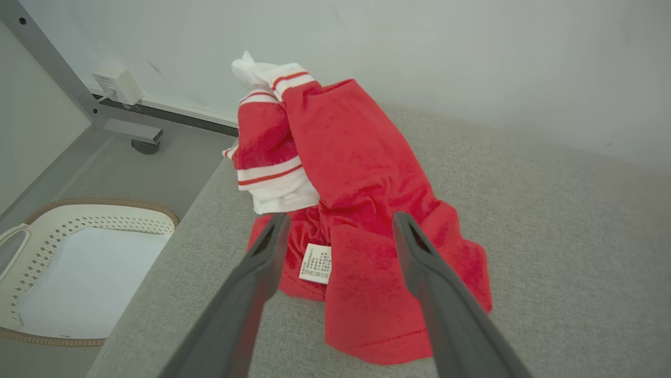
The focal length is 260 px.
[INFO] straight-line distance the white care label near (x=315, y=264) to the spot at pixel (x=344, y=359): 0.058 m
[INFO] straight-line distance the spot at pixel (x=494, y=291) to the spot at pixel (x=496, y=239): 0.040 m
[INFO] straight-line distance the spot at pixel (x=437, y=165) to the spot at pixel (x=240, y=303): 0.212 m
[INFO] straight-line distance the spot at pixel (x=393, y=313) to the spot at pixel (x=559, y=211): 0.174 m
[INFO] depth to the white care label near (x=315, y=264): 0.163 m
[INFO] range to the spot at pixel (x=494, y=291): 0.171 m
